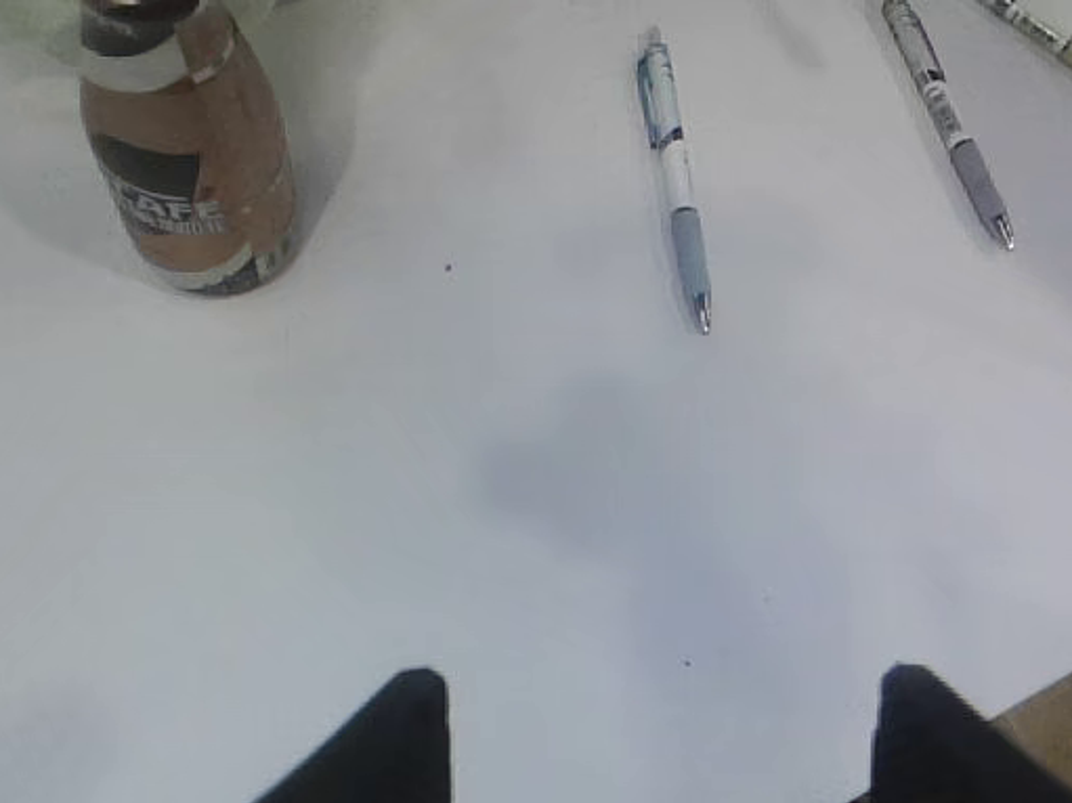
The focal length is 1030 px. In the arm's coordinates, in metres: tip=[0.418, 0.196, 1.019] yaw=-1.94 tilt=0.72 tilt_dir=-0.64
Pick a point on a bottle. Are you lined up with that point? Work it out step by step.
Bottle: at (179, 114)
Going straight down, the gripper lands at: (483, 788)
Error right in the picture ~ -0.104 m
Error up in the picture ~ 0.178 m
Picture right, in the arm's axes = (cos(yaw), sin(yaw)) = (cos(-1.94), sin(-1.94)) = (-0.361, -0.933)
Picture up, in the arm's axes = (-sin(yaw), cos(yaw)) = (0.933, -0.361)
Move = error right * picture right + error up * picture up = -0.104 * (-0.361, -0.933) + 0.178 * (0.933, -0.361) = (0.204, 0.033) m
Goal = tip + move = (0.418, 0.196) + (0.204, 0.033) = (0.622, 0.229) m
Length of the move = sqrt(0.204**2 + 0.033**2) = 0.207 m
Lined up (within 0.02 m)? 0.207 >= 0.02, so no
